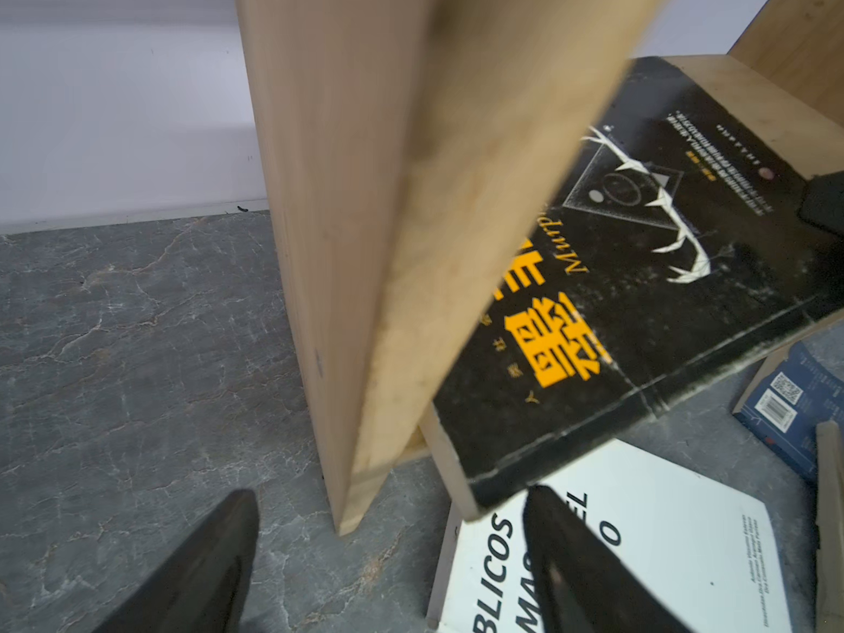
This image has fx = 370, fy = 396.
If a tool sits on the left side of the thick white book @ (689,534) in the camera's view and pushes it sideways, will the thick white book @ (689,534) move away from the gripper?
yes
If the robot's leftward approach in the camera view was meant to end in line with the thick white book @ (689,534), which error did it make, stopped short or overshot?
overshot
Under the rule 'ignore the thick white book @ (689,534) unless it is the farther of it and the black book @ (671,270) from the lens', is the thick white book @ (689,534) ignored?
no
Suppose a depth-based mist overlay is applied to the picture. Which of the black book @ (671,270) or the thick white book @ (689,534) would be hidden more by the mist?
the thick white book
